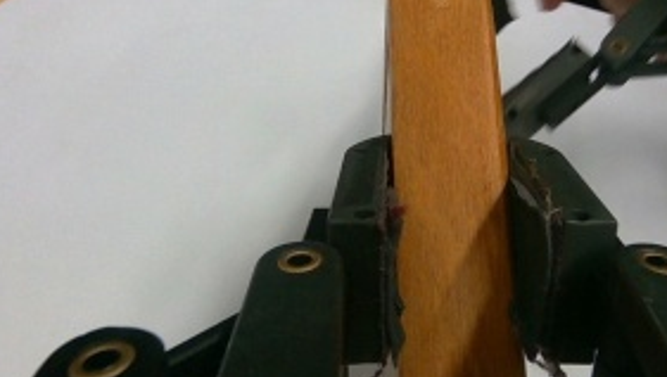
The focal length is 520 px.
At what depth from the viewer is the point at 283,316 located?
0.211 feet

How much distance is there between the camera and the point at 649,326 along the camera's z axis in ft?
0.187

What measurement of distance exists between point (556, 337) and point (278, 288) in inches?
1.66

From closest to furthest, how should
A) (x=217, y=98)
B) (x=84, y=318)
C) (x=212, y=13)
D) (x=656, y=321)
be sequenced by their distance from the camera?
1. (x=656, y=321)
2. (x=84, y=318)
3. (x=217, y=98)
4. (x=212, y=13)

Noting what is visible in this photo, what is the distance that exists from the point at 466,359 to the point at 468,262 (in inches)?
0.61

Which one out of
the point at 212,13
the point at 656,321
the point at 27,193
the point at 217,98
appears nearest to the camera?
the point at 656,321

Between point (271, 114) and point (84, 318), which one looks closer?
point (84, 318)

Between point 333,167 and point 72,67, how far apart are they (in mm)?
195

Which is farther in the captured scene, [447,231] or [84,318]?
[84,318]

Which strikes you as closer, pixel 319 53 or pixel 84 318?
pixel 84 318

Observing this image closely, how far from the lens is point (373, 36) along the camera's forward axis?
0.394m

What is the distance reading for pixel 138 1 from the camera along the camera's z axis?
41.4 cm

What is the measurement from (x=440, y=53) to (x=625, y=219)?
10.24 inches

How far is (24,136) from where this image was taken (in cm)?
33.5

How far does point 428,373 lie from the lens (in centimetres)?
8.2

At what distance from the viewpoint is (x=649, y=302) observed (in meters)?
0.059

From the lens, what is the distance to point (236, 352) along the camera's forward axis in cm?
5.9

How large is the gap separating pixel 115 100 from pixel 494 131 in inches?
12.36

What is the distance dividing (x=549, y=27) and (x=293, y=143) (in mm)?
241

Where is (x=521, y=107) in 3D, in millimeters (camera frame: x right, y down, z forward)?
(57, -24, 150)

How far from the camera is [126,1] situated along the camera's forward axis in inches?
16.27

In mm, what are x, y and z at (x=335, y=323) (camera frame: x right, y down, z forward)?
(1, 16, 63)

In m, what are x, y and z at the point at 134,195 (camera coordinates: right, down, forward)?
(-0.112, 0.004, 0.311)
